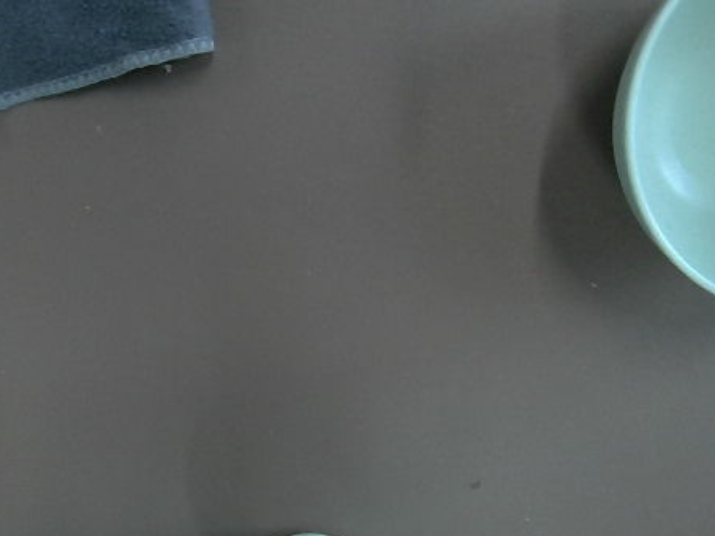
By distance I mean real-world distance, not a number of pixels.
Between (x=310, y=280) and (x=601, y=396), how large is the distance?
0.137 metres

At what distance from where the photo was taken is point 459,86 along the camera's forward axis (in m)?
0.295

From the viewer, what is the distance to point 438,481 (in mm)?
325

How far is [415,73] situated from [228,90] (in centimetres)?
7.5

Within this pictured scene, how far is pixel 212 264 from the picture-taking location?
0.304 metres

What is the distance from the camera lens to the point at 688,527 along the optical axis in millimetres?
332

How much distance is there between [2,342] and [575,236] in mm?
245

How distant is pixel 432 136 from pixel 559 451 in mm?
149

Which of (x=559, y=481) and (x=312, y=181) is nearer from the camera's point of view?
(x=312, y=181)

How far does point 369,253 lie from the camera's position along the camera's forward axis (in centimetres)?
30.6

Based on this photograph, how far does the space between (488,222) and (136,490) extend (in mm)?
192

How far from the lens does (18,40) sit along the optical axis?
27.8 cm

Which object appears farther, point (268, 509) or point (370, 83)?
point (268, 509)

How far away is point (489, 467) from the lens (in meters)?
0.324

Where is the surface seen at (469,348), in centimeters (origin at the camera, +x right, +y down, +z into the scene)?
(4.8, 3.5, 31.4)

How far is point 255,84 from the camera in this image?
29.2cm

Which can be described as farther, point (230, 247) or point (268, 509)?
point (268, 509)

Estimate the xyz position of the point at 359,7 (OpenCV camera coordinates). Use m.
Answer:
(0.001, -0.102, 0.288)

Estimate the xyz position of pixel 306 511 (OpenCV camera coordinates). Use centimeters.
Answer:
(-2.3, 10.9, 32.5)

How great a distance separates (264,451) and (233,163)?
12.5 centimetres

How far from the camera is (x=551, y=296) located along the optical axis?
1.023 feet
